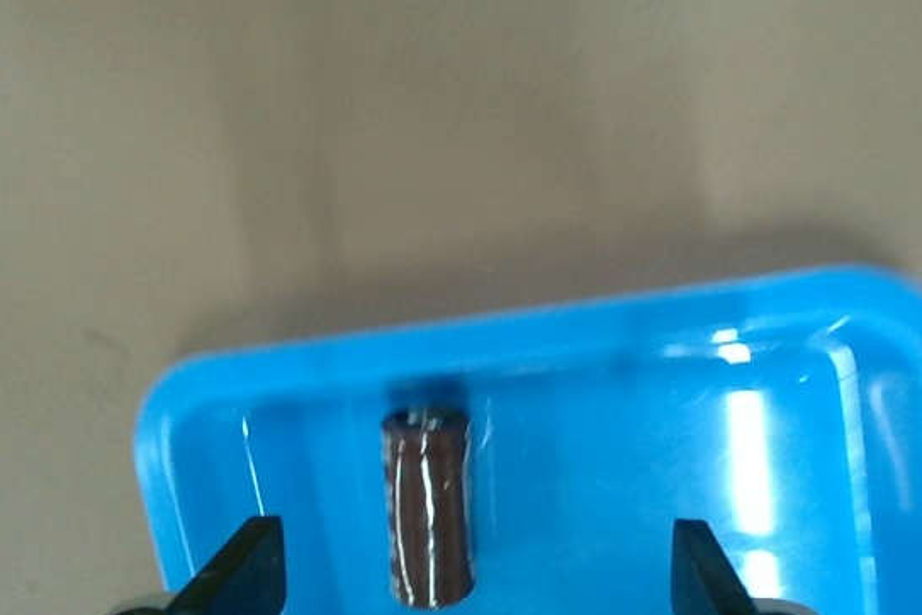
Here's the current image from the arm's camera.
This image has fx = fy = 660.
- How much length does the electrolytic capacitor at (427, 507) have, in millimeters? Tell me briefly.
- Measured along its longest side, the electrolytic capacitor at (427, 507) is about 64 mm.
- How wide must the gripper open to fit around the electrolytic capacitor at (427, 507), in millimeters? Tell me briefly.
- The estimated width of the electrolytic capacitor at (427, 507) is 24 mm.
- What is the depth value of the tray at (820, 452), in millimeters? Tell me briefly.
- The depth of the tray at (820, 452) is 209 mm.
